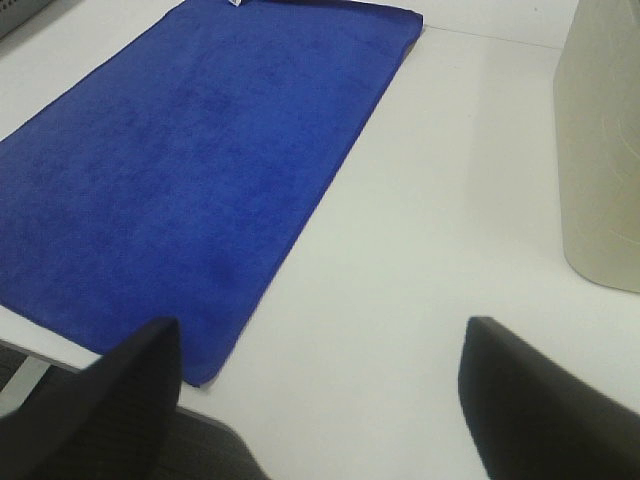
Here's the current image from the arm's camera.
[INFO] Euclidean distance to the beige bin at (600, 150) from fingertips: 345 millimeters
